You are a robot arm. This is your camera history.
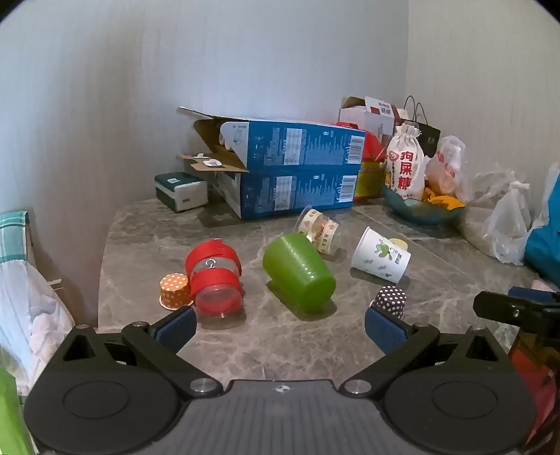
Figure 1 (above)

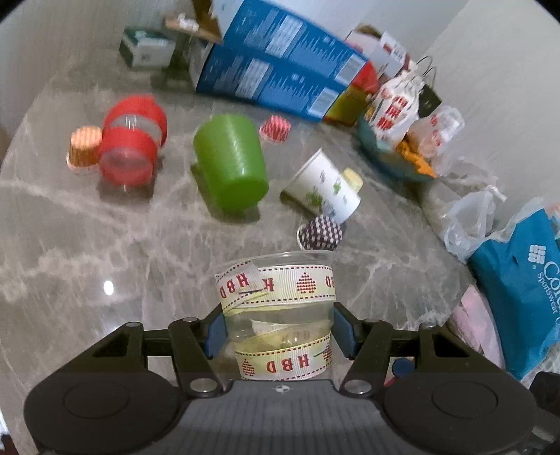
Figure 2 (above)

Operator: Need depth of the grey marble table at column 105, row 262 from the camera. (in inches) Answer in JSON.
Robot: {"value_in": 6.7}
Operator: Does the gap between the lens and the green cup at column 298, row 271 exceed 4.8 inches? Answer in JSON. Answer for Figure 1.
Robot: {"value": true}
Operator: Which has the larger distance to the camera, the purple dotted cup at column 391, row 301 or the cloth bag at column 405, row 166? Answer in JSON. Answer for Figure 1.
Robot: {"value": "cloth bag"}
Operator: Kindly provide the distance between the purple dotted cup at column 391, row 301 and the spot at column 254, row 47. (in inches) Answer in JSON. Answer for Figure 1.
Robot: {"value_in": 28.0}
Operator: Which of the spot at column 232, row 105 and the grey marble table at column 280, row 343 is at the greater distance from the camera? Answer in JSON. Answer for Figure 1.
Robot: {"value": "spot at column 232, row 105"}
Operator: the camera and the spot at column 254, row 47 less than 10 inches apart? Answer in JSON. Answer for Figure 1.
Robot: {"value": false}
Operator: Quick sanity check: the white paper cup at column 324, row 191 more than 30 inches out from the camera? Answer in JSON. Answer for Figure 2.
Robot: {"value": false}
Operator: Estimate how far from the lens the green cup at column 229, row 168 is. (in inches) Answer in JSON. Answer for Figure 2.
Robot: {"value_in": 8.8}
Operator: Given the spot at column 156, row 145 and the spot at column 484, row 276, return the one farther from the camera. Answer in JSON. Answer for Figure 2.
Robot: {"value": "spot at column 484, row 276"}
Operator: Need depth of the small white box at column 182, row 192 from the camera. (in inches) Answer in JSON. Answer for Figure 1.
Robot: {"value_in": 21.1}
